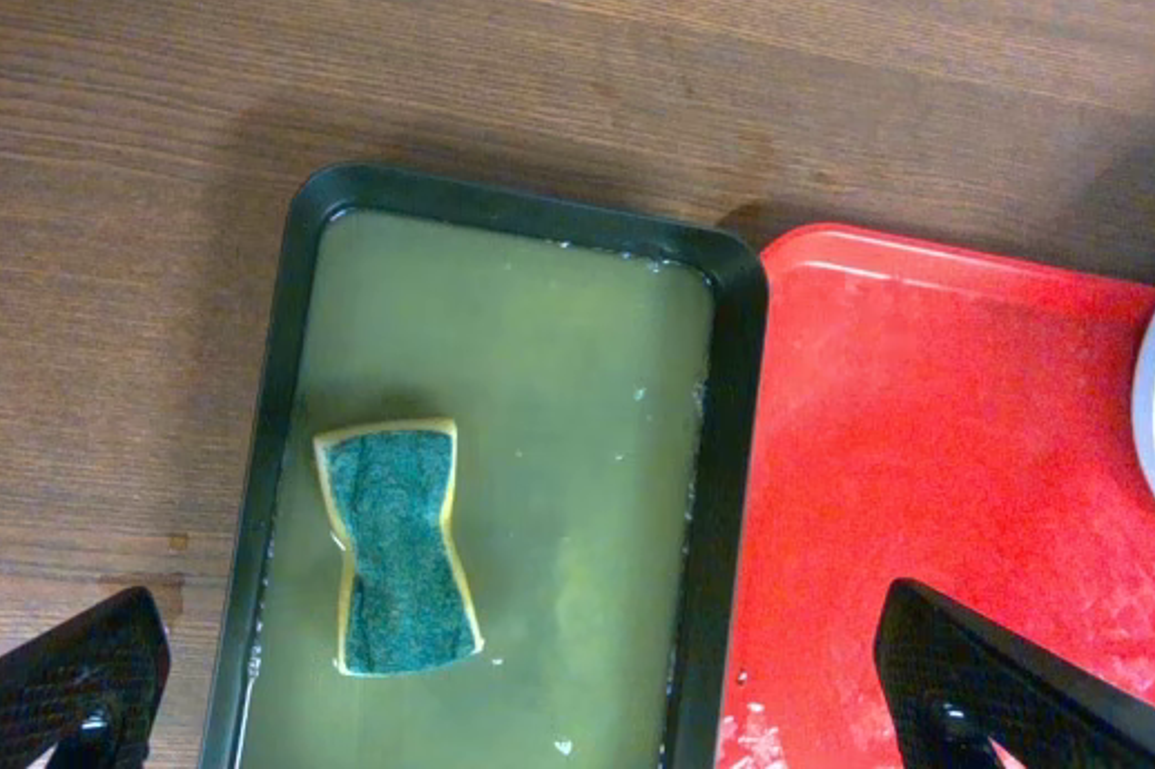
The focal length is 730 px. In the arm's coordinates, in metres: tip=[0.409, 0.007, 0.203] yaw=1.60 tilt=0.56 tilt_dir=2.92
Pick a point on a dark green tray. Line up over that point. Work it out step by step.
Dark green tray: at (348, 188)
Going straight down, the gripper lands at: (446, 498)
Gap right in the image ≈ -0.041 m
Gap up in the image ≈ 0.119 m
Image right, in the arm's axes = (cos(yaw), sin(yaw)) = (cos(1.60), sin(1.60)) = (-0.029, 1.000)
Image up, in the arm's axes = (-sin(yaw), cos(yaw)) = (-1.000, -0.029)
Move = gap right × image right + gap up × image up = -0.041 × (-0.029, 1.000) + 0.119 × (-1.000, -0.029) = (-0.118, -0.044) m
New position = tip + move = (0.409, 0.007) + (-0.118, -0.044) = (0.291, -0.037) m
Distance to move = √((-0.118)² + (-0.044)²) = 0.126 m
Lined up to begin with (within 0.02 m)? 0.126 ≥ 0.02, so no
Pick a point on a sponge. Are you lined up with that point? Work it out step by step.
Sponge: at (406, 623)
Going straight down, the gripper lands at: (446, 498)
Gap right in the image ≈ -0.013 m
Gap up in the image ≈ -0.046 m
Image right, in the arm's axes = (cos(yaw), sin(yaw)) = (cos(1.60), sin(1.60)) = (-0.029, 1.000)
Image up, in the arm's axes = (-sin(yaw), cos(yaw)) = (-1.000, -0.029)
Move = gap right × image right + gap up × image up = -0.013 × (-0.029, 1.000) + (-0.046) × (-1.000, -0.029) = (0.046, -0.012) m
New position = tip + move = (0.409, 0.007) + (0.046, -0.012) = (0.455, -0.005) m
Distance to move = √(0.046² + (-0.012)²) = 0.048 m
Lined up (within 0.02 m)? 0.048 ≥ 0.02, so no
